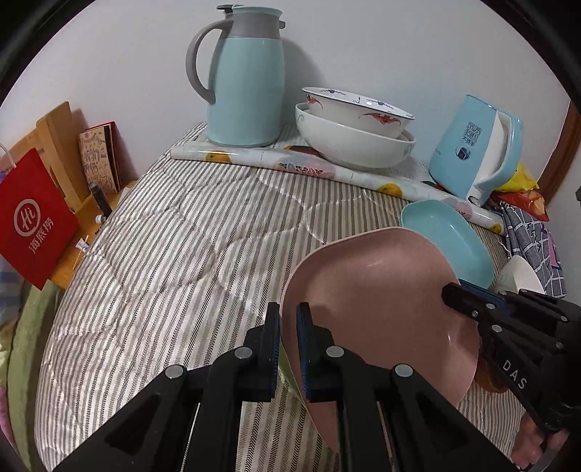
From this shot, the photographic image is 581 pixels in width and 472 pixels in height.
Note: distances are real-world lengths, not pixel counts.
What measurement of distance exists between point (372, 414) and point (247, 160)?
0.306 m

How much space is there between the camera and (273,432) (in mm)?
123

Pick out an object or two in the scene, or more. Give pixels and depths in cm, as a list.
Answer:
- pink plate (374, 301): 14.5 cm
- striped bed (181, 247): 21.1 cm
- blue plate (446, 232): 25.4 cm

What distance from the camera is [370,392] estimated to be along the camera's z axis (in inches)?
2.21

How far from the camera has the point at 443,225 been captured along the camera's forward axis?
0.259m

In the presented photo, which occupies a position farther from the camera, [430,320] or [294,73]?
[294,73]

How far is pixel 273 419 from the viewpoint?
0.425 feet

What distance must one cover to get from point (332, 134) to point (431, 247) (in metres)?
0.184

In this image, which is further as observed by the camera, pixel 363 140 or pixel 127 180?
pixel 127 180

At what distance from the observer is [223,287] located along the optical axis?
0.191m

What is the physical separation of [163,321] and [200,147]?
0.256 meters

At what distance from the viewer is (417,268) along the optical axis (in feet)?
0.494

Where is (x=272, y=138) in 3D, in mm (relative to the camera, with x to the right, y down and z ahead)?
(-24, -191, 340)

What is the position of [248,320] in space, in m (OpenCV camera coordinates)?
(-0.032, 0.056, 0.176)

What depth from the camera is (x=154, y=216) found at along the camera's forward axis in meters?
0.232

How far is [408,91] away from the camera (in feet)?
1.006

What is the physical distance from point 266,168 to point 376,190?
157 millimetres

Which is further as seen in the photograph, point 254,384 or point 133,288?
point 133,288
